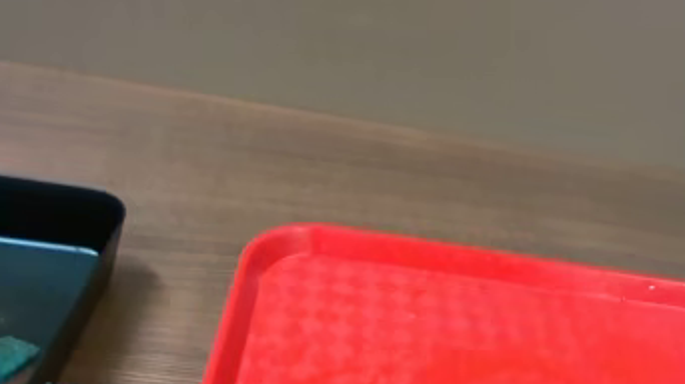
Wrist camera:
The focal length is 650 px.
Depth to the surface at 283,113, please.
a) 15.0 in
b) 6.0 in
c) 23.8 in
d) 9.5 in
c) 23.8 in
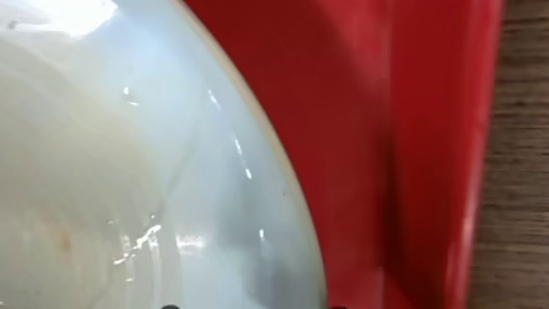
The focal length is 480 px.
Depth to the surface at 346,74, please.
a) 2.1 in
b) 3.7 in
b) 3.7 in
